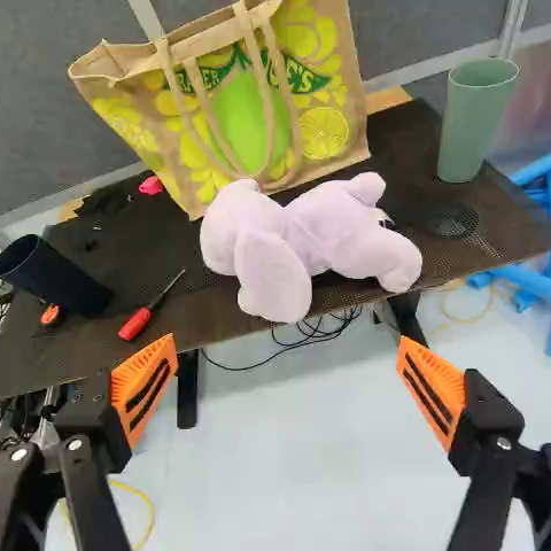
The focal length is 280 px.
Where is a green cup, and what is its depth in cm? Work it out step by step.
Position in the image: (473, 121)
Endpoints: (444, 109), (496, 127)
Span in the image = sqrt((496 - 444)^2 + (127 - 109)^2) = 55 px
Physical span ≈ 8.2 cm
Depth = focal length * physical span / span in the image = 280 * 8.2 / 55 = 41.7 cm
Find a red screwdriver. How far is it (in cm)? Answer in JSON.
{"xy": [140, 321], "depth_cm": 49.6}
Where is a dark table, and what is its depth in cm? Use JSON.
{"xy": [455, 258], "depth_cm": 42.3}
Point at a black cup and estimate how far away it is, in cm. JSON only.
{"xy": [48, 276], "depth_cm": 45.4}
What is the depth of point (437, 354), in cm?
97.9
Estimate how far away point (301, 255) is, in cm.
37.5
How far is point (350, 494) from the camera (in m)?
0.830
